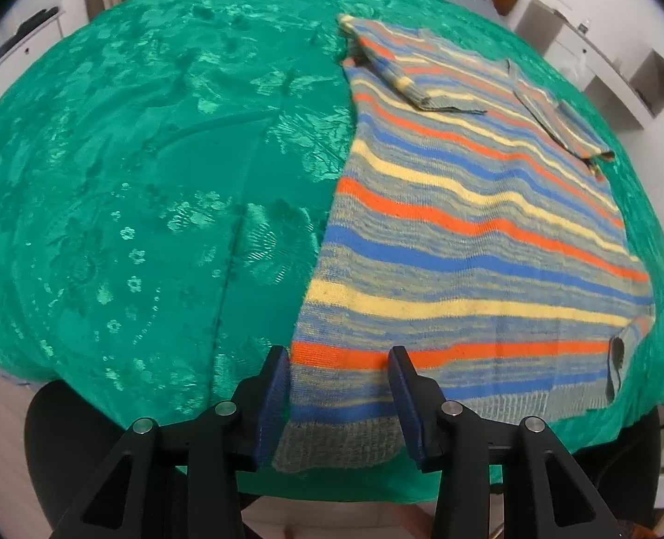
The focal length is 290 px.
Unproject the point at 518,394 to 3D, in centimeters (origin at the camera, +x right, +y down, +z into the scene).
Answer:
(10.6, 7.0, 12.6)

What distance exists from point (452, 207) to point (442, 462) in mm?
138

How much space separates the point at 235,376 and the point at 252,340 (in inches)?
0.73

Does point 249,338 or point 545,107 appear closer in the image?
point 249,338

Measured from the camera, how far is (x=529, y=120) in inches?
9.86

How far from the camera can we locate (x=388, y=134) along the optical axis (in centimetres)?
16.7

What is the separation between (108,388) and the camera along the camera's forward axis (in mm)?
99

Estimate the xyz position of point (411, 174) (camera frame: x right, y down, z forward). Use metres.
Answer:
(0.047, -0.056, 0.159)

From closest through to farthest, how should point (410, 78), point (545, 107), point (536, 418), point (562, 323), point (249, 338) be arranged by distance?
point (536, 418), point (249, 338), point (562, 323), point (410, 78), point (545, 107)

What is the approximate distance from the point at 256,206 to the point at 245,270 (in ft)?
0.12

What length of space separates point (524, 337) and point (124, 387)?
0.710 feet

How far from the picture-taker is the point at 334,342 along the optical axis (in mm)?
121

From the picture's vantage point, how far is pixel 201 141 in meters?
0.15

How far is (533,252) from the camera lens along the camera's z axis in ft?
0.52

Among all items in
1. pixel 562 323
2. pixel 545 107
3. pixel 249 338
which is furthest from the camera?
pixel 545 107

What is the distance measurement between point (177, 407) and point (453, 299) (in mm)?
145

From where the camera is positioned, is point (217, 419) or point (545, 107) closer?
point (217, 419)

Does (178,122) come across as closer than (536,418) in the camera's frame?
No

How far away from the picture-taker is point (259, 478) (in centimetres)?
10.3

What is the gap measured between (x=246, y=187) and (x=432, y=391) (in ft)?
0.43

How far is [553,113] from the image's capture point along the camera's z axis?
0.959 ft

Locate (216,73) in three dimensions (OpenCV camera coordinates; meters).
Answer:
(-0.097, -0.165, 0.184)

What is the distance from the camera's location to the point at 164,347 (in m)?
0.11
